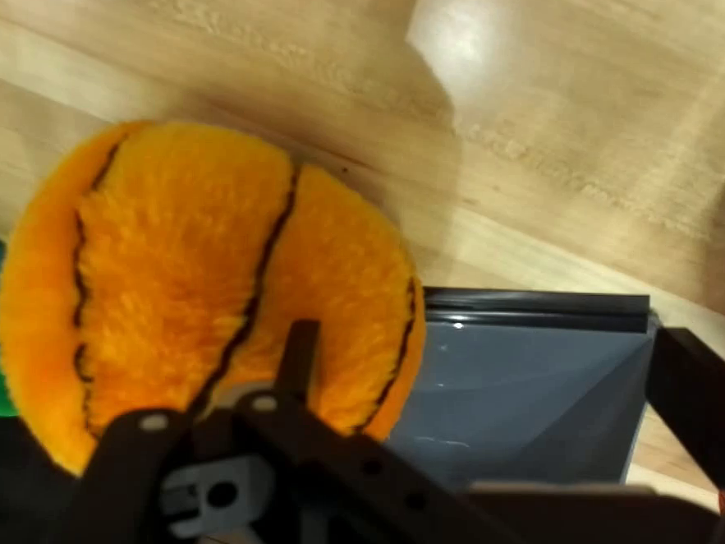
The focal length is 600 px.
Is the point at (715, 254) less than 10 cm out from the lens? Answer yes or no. No
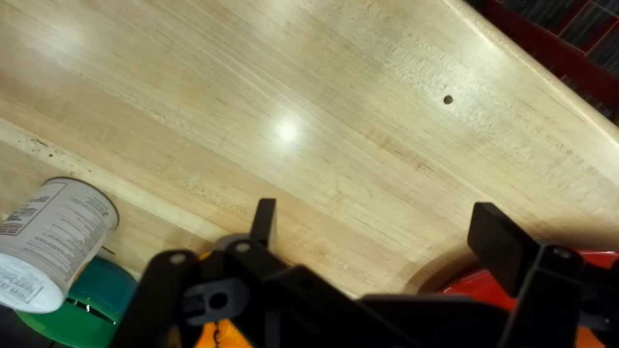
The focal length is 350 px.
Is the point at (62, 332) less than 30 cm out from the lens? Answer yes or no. No
